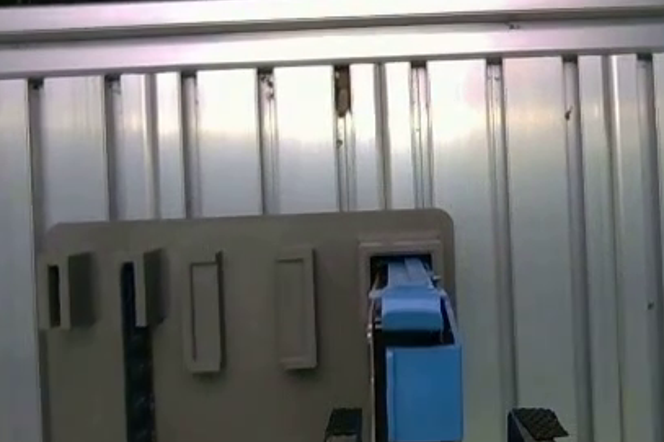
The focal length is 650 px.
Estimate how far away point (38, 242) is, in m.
0.34
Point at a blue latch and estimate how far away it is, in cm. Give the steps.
Position in the image: (418, 322)
Edge pixels: (385, 354), (460, 346)
Size in pixels = √((460 − 385)² + (354 − 346)²) = 75 px
Real size ≈ 2.1 cm
Depth = focal length × real size / size in pixels = 650 × 2.1 / 75 = 18.2 cm
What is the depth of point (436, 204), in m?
0.34
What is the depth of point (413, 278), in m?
0.23
